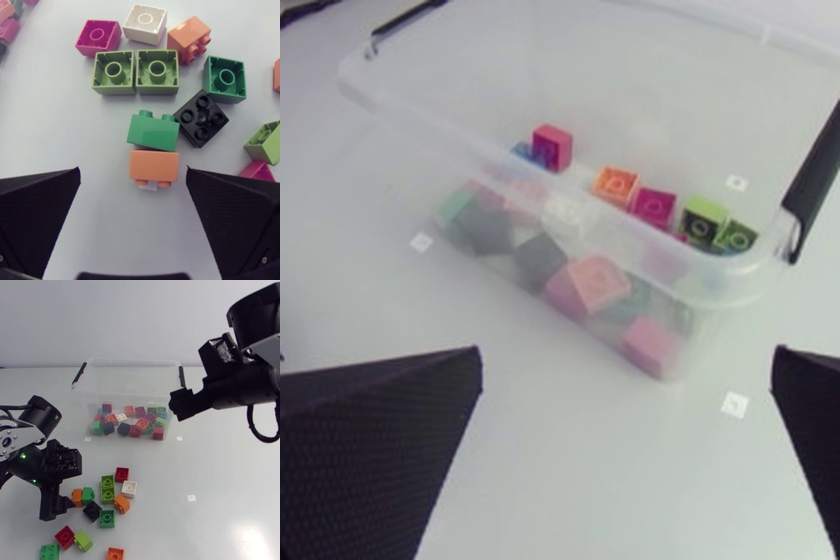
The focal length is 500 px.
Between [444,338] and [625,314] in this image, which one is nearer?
[625,314]

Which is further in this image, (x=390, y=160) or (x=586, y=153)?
(x=390, y=160)

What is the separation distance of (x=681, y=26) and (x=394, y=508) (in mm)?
316

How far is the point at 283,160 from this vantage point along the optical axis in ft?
1.670

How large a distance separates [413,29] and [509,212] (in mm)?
155

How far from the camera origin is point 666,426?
12.19 inches

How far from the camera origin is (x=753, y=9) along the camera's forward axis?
531 millimetres

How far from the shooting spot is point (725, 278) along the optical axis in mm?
164

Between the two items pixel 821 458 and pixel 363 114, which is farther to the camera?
pixel 363 114

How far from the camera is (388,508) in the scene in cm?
7.1

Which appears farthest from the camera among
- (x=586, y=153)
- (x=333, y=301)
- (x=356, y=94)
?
(x=586, y=153)

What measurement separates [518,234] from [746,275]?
152mm

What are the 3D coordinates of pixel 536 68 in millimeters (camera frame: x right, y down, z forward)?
(-24, -179, 396)

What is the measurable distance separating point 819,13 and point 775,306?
398mm

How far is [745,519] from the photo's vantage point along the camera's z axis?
0.882 feet

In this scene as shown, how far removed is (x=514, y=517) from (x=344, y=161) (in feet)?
1.286

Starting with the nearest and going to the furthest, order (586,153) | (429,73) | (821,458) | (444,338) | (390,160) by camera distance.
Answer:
(821,458) → (429,73) → (444,338) → (586,153) → (390,160)

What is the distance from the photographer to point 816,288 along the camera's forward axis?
35.0cm

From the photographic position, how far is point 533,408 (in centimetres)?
32.8

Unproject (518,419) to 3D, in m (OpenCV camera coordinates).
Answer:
(-0.029, 0.093, 0.324)

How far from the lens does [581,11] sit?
0.332 m

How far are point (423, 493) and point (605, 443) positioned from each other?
0.242 metres

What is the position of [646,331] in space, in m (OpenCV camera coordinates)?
(0.049, 0.030, 0.276)
